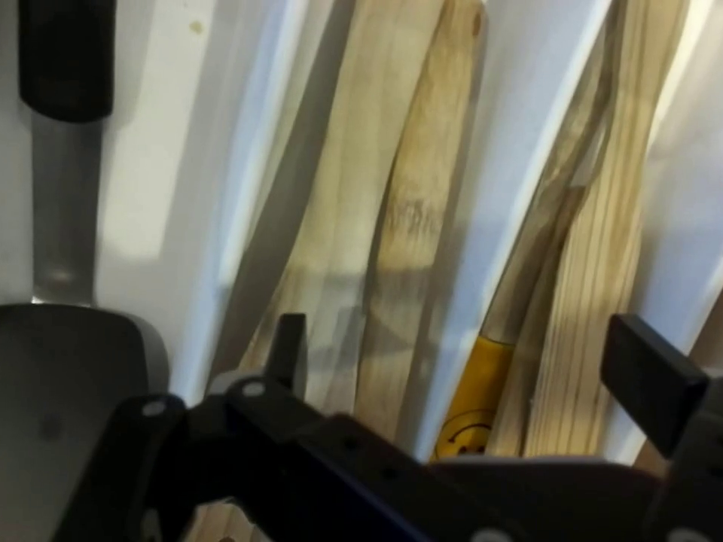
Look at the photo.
- Looking at this photo, what's the depth of the white divider at [495, 225]? Tell me briefly. Not visible? Then just say 'n/a'.
- 0.202 meters, roughly.
- Straight-line distance, the black-handled turner at [63, 255] to pixel [25, 108]? Answer in a sentence. Not visible? Then just say 'n/a'.
- They're about 0.052 meters apart.
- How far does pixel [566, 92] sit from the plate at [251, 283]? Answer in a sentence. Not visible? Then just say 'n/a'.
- n/a
- How far is pixel [554, 454] to the wooden spatula at [592, 301]? Answer in a sentence. Not visible? Then just say 'n/a'.
- I get 0.069 meters.
